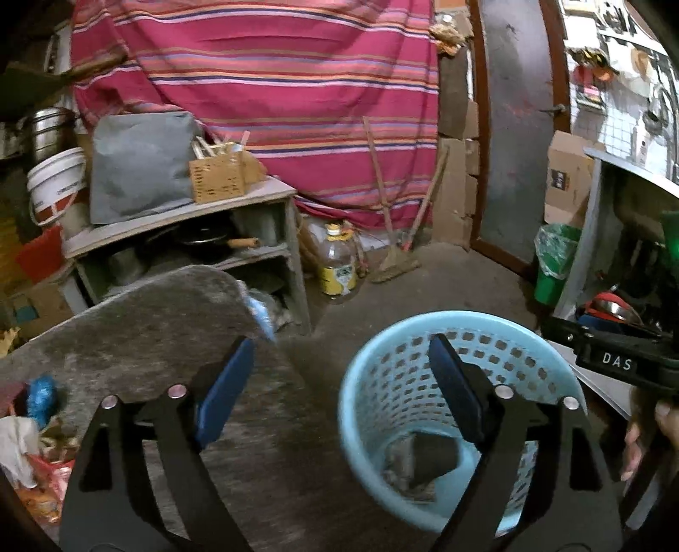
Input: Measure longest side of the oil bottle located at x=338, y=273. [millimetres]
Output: 346 millimetres
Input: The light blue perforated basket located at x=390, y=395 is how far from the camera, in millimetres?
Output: 308 millimetres
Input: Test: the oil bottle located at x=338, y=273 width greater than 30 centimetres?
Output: no
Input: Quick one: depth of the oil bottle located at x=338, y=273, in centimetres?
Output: 109.7 centimetres
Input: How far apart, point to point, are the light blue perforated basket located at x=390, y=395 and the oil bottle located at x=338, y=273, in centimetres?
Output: 80.6 centimetres
